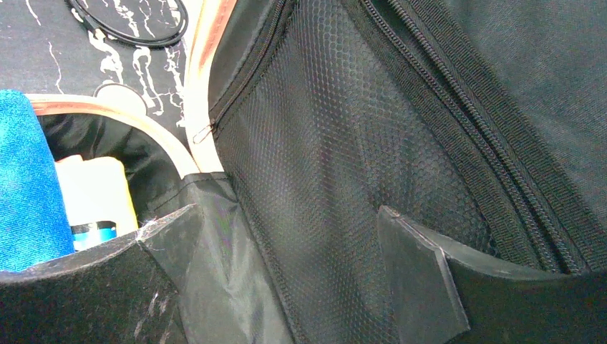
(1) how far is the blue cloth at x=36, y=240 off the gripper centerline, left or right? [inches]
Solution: 6.0 inches to the left
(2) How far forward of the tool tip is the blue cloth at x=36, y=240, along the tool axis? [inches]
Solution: about 0.3 inches
